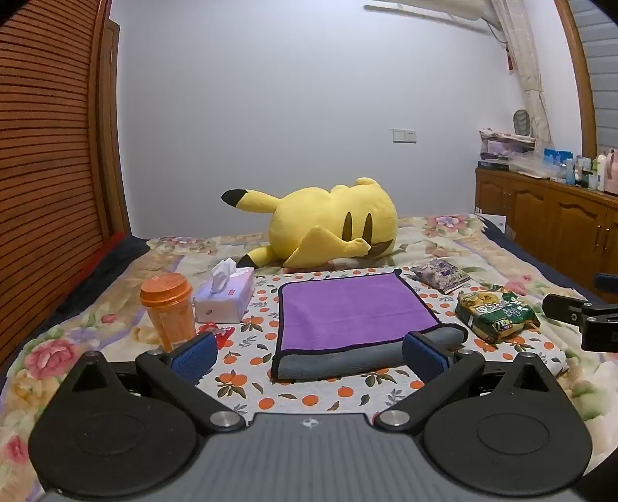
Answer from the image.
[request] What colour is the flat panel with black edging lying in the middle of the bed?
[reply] The flat panel is purple.
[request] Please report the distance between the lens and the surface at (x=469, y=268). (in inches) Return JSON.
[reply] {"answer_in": 29.4}
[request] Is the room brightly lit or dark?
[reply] The room is brightly and fairly evenly lit.
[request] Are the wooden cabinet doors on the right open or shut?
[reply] Shut
